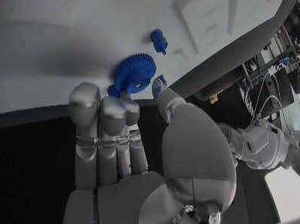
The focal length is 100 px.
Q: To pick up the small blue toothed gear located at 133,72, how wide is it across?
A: roughly 0.057 metres
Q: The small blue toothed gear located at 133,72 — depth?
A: roughly 0.119 metres
